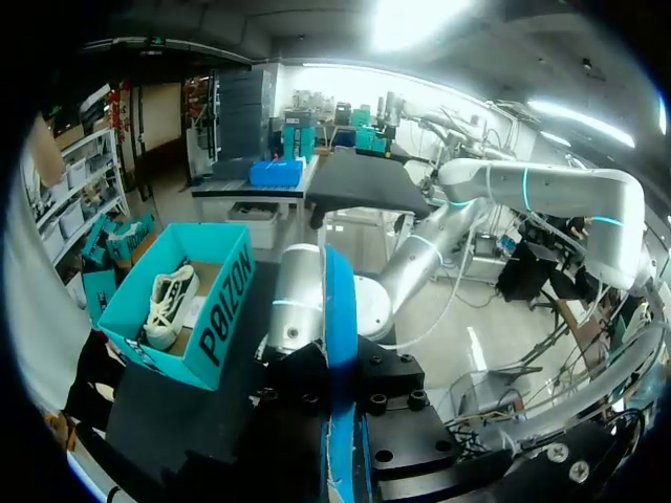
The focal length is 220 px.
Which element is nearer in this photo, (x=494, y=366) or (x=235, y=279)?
(x=235, y=279)

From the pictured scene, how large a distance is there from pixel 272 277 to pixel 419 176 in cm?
351.6

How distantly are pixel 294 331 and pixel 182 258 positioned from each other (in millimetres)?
538

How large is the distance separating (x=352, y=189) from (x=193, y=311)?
1.053m

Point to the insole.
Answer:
(338, 336)

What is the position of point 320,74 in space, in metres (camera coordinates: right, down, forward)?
(-0.468, -3.401, 2.986)

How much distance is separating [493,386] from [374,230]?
1.839 m

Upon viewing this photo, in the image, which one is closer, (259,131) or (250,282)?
(250,282)

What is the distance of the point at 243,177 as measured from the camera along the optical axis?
1377mm

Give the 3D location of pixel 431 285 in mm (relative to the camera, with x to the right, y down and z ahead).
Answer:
(711, 215, 1733)

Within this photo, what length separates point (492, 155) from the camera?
1243 mm

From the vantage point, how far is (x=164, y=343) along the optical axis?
1.167 feet

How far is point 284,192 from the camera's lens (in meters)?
1.196

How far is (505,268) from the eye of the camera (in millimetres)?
1715

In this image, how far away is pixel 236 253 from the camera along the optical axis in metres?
0.483

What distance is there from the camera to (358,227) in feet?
7.600

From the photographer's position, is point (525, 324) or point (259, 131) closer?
point (259, 131)

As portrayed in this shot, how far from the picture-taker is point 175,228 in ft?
1.744
